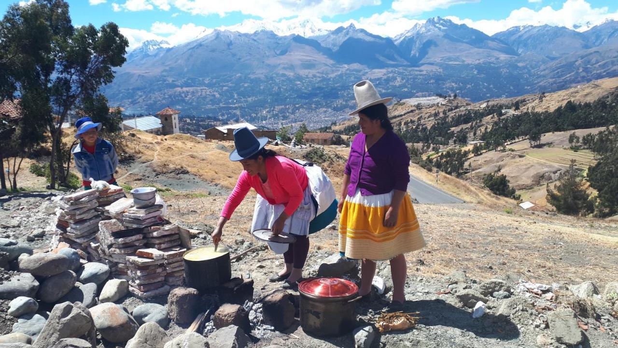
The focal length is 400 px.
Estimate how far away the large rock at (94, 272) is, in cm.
463.3
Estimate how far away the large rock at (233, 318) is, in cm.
356.8
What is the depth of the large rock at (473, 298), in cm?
394.3
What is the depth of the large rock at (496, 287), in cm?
418.0
